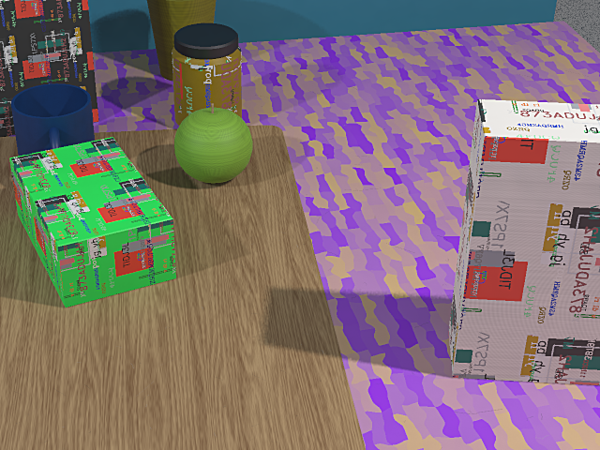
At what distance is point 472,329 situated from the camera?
0.834m

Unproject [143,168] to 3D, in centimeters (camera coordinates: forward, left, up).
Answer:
(113.9, 16.9, 6.1)

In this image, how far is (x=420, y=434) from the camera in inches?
31.80

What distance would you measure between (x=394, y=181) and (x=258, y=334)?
0.972 feet

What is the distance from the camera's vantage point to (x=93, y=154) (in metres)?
1.027

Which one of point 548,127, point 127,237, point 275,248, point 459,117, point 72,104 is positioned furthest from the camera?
point 459,117

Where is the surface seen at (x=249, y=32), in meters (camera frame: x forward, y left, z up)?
(1.483, 0.071, 0.271)

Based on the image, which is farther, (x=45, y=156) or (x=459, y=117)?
(x=459, y=117)

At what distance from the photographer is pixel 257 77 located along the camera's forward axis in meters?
1.338

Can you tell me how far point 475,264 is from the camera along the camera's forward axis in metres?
0.801

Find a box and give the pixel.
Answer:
(93,220)

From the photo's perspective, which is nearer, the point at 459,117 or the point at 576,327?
the point at 576,327

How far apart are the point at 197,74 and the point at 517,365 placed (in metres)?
0.504

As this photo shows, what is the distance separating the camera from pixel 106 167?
1006 mm

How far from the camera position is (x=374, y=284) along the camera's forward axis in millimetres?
970

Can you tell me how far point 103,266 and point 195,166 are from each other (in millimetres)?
192

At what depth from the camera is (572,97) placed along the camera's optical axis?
1.309m

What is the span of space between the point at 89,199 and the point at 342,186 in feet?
0.937
